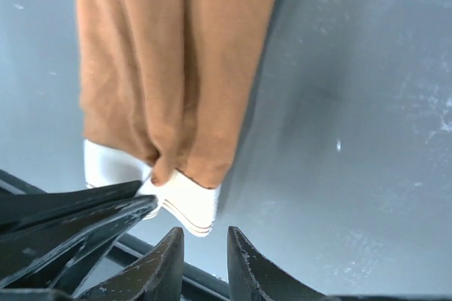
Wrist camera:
The tan cloth @ (168, 70) lies roughly 7.6 cm from the fingertips.
